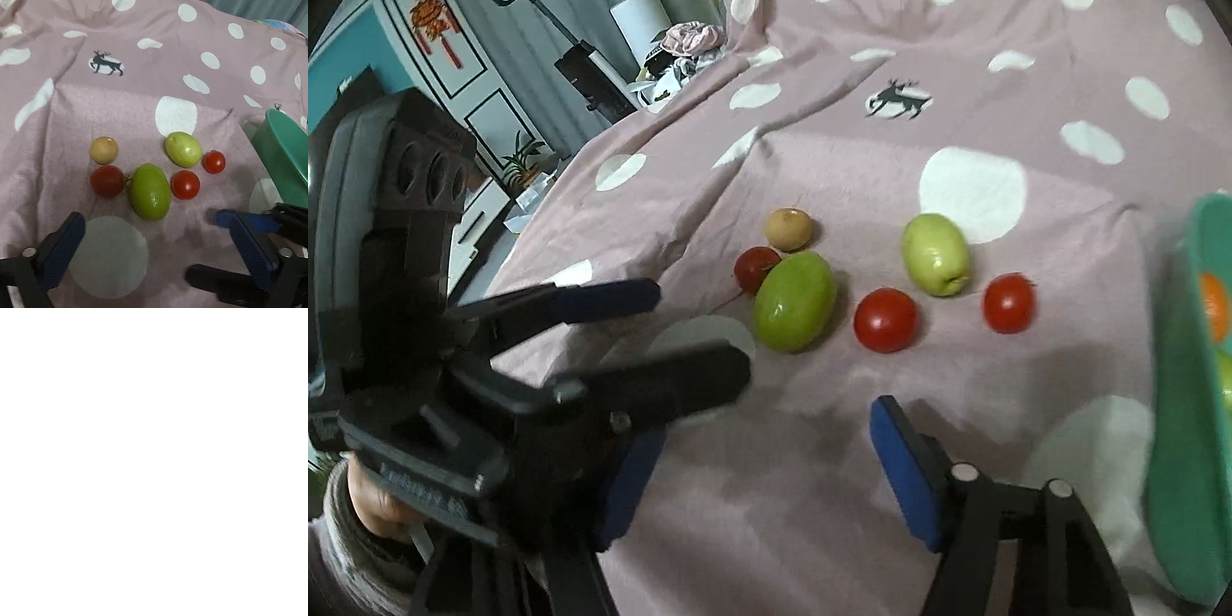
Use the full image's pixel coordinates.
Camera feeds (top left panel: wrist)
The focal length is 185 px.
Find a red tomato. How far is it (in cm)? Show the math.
Location: (106, 181)
Endpoints: (93, 191), (121, 171)
Size in the image = √((121 - 93)² + (191 - 171)²) = 34 px
Actual size ≈ 3.0 cm
Depth = focal length · actual size / size in the image = 185 · 3.0 / 34 = 16.3 cm
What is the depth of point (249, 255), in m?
0.076
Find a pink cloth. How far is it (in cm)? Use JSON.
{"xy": [9, 142], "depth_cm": 14.7}
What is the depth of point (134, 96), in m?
0.219
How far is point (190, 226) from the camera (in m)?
0.171
